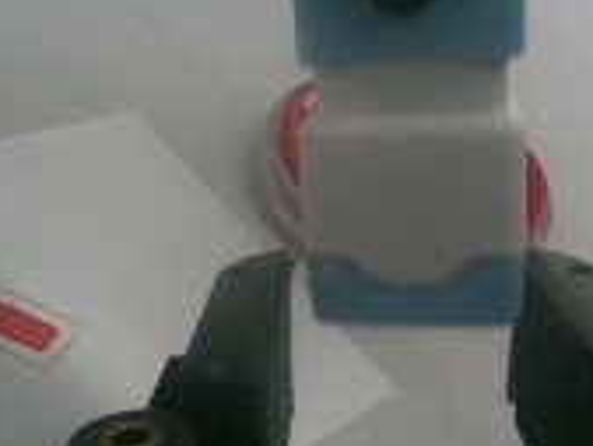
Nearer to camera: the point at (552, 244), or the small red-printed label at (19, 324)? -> The small red-printed label at (19, 324)
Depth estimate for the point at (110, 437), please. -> About 6.7 centimetres
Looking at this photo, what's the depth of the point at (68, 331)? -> About 15.5 centimetres
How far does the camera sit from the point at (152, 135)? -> About 20.7 centimetres
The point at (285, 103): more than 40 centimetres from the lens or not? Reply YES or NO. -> NO
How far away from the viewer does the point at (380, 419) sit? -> About 15.6 centimetres
